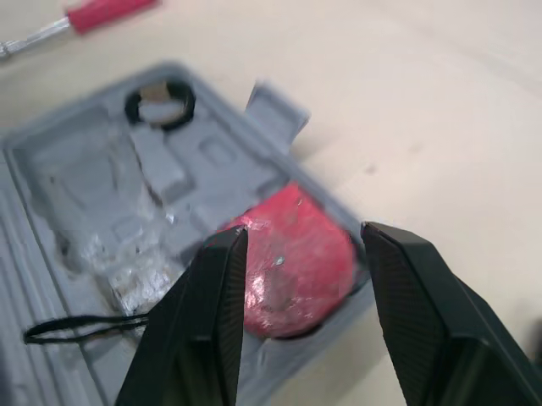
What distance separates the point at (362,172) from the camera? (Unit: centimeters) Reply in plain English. 18.3 centimetres, roughly.
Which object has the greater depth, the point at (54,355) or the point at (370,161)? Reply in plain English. It's the point at (370,161).
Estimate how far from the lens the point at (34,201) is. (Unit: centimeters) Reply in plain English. Close to 17.2 centimetres.
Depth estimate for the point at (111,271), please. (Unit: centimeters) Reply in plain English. The point at (111,271) sits about 14.9 centimetres away.
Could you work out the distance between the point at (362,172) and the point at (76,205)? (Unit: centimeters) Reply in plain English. My estimate is 15.3 centimetres.
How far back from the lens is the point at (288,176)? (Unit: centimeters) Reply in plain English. 16.8 centimetres, roughly.
